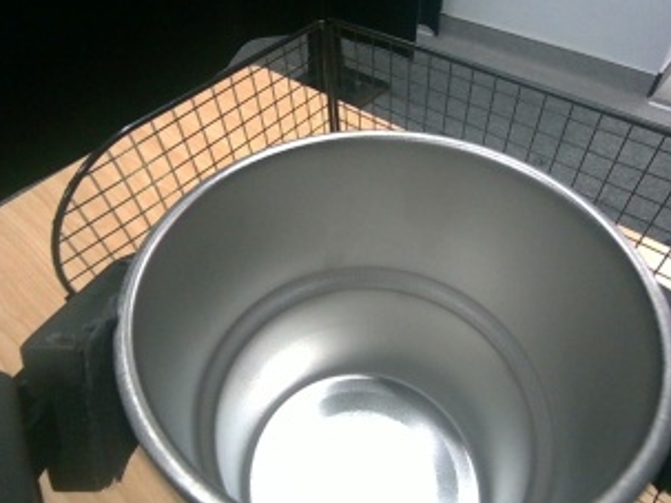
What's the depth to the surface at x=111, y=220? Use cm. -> Depth: 41.8 centimetres.
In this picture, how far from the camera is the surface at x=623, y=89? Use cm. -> Its depth is about 150.5 centimetres.
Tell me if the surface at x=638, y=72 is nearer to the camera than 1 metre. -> nope
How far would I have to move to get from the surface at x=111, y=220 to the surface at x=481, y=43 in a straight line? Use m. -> I'd say 1.672 metres.
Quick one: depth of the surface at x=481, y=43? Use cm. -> It's 173.9 centimetres away.
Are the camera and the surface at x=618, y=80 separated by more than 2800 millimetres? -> nope
